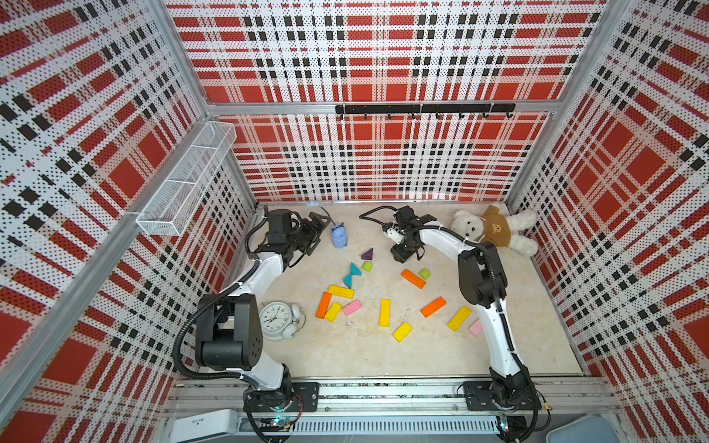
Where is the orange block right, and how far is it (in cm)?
(429, 309), 90.8 cm
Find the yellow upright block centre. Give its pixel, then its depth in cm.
(385, 321), 88.1 cm
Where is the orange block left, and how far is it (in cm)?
(325, 299), 93.5 cm
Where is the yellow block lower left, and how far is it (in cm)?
(335, 309), 90.9 cm
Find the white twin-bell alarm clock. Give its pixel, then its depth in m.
(280, 322), 0.847 m
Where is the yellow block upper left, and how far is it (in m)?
(346, 293), 0.942 m
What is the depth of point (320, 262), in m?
1.05
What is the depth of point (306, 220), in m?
0.81
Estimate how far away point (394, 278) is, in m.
0.99
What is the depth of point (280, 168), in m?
1.14
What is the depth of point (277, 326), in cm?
83.6
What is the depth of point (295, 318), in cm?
87.0
